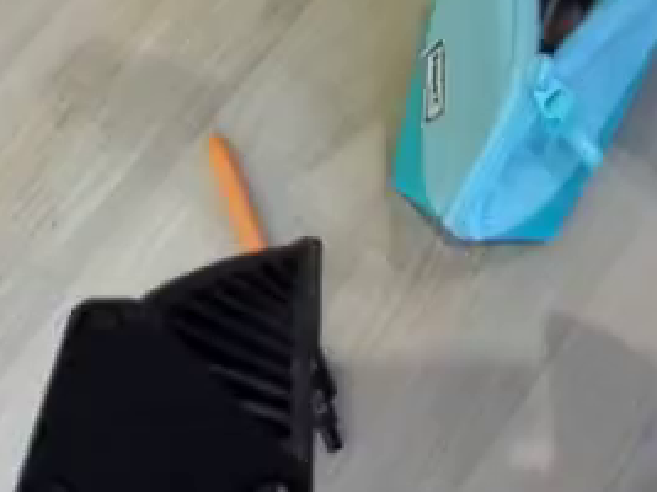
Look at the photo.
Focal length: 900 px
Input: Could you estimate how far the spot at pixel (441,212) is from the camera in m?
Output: 0.359 m
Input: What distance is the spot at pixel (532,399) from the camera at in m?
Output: 0.383 m
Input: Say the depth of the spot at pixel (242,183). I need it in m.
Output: 0.398 m
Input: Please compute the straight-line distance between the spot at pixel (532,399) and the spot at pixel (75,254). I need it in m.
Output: 0.207 m
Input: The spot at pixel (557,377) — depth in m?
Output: 0.385 m
